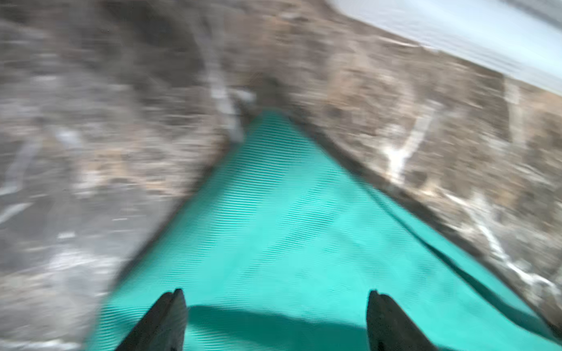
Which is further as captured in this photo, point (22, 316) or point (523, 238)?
point (523, 238)

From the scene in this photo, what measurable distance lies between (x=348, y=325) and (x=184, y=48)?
20.7 cm

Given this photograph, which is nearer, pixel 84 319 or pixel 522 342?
pixel 84 319

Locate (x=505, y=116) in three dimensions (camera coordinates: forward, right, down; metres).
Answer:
(0.226, 0.191, -0.047)

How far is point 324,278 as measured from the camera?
0.19 m

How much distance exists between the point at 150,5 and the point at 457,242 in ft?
0.92

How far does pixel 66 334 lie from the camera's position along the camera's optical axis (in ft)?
0.55

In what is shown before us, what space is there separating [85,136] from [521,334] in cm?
37.8

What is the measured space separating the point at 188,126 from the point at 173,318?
3.99 inches

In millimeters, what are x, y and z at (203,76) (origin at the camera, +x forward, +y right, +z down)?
(158, -46, -55)

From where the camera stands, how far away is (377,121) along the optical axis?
19.4 centimetres

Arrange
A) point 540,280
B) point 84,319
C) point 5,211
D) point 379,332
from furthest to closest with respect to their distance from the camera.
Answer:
1. point 540,280
2. point 84,319
3. point 5,211
4. point 379,332

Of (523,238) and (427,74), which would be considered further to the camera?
(523,238)

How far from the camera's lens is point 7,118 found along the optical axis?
137 millimetres

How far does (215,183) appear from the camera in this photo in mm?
164

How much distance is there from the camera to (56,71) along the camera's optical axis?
139 millimetres

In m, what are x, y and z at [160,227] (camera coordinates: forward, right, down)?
(0.168, -0.073, 0.029)

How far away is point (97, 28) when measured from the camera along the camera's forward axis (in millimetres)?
139

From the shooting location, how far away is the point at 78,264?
0.527 feet

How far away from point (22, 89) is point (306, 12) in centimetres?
16.1

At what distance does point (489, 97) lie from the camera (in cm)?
21.8

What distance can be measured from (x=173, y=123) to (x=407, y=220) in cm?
17.1

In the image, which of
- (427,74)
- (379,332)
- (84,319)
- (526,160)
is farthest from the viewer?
(526,160)
